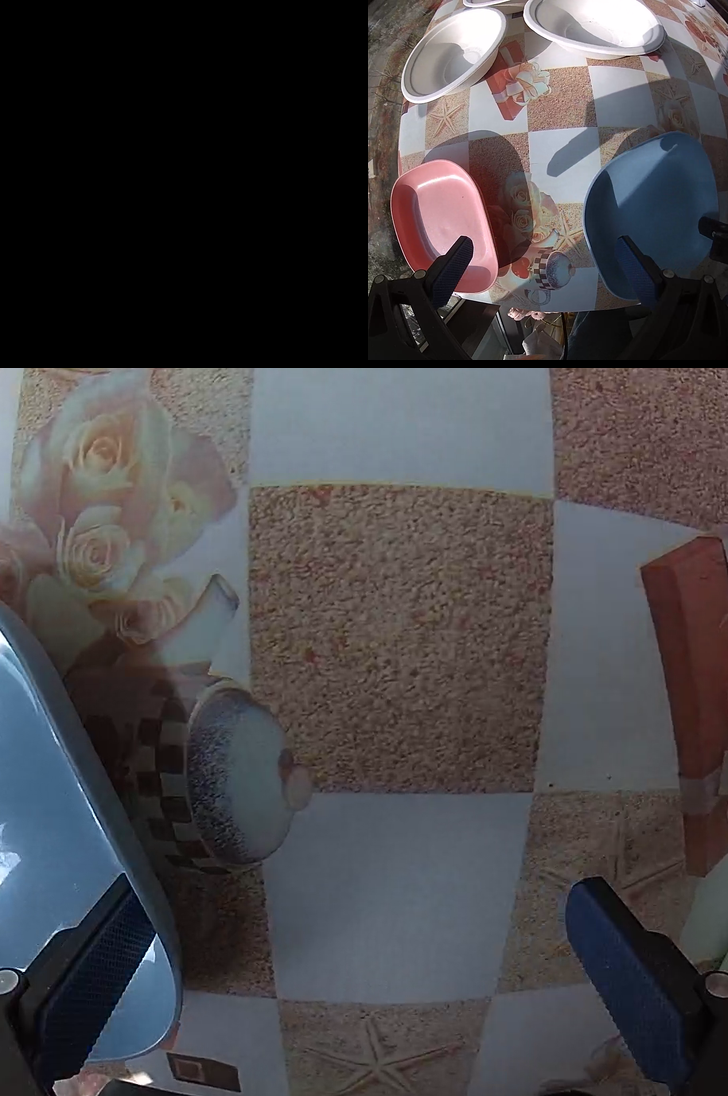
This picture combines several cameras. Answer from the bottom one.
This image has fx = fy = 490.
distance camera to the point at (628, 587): 9.2cm
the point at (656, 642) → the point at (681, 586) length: 1.5cm
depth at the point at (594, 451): 8.3cm
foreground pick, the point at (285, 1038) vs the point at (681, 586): the point at (681, 586)
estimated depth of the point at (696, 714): 9.9cm
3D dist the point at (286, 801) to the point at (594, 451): 10.3cm
